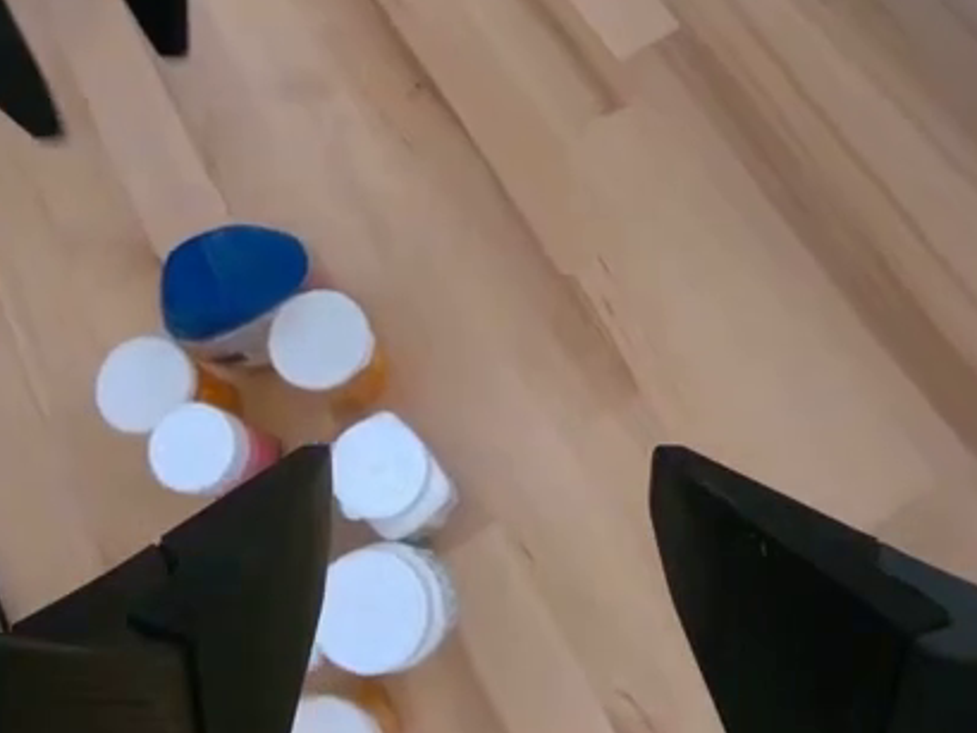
The approach-axis offset between the TCP and the white cap at (318,333) is 22.6cm.
The blue cap at (232,273) sits 25.2cm from the gripper's fingertips.
The white cap at (318,333) is positioned to the gripper's left.
